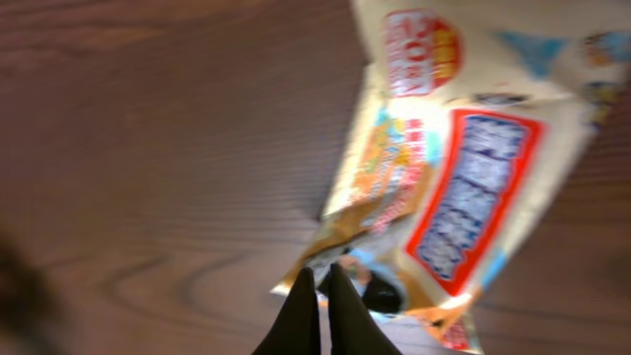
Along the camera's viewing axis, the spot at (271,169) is 9.3 inches out.
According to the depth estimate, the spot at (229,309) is 11.4 inches from the camera.
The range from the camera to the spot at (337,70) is 8.0 inches.
